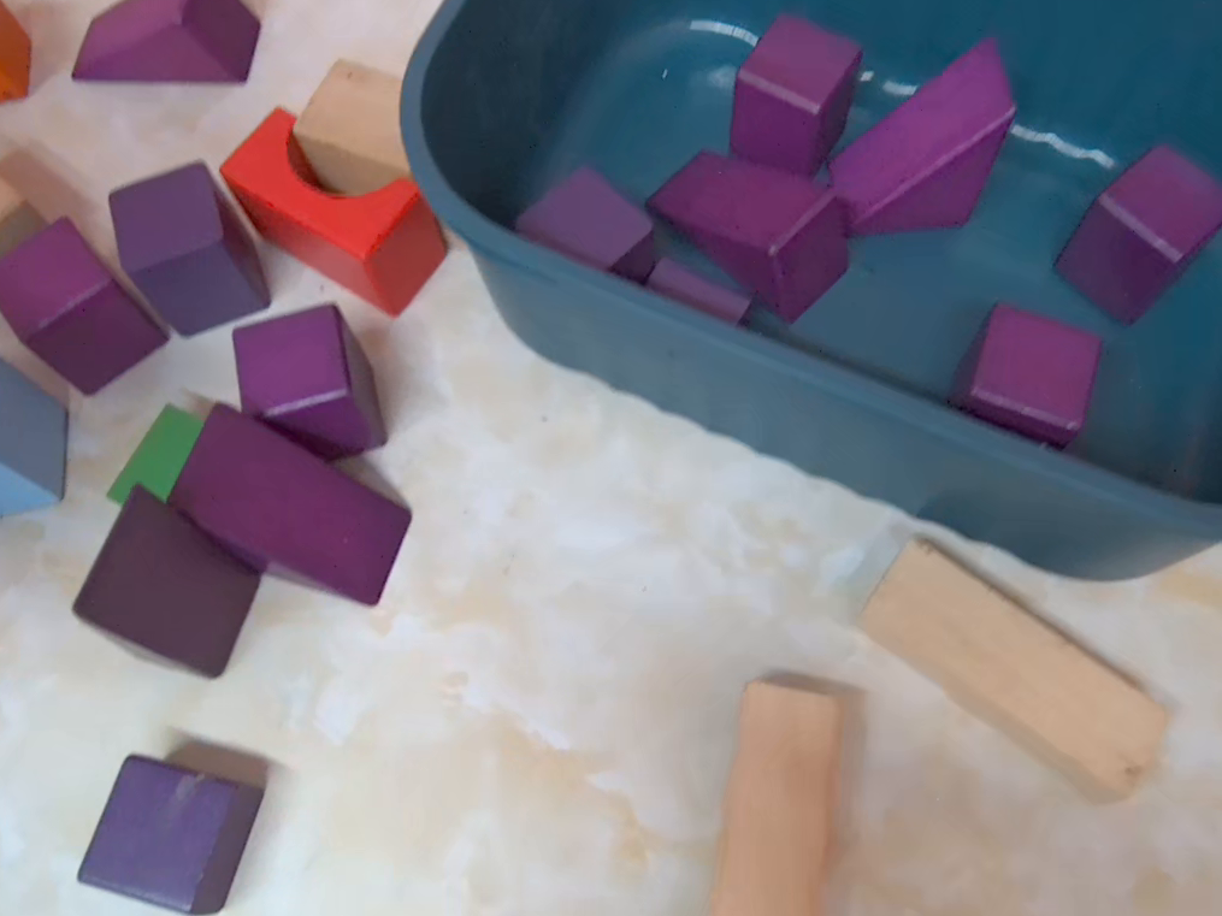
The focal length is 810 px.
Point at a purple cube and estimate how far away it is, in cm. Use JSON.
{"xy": [1168, 206], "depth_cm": 22.8}
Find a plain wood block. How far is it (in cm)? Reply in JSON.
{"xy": [999, 657], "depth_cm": 20.8}
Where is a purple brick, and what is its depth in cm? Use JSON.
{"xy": [189, 252], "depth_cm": 23.2}
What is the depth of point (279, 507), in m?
0.211
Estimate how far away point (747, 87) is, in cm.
24.7
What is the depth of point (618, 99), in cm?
28.0
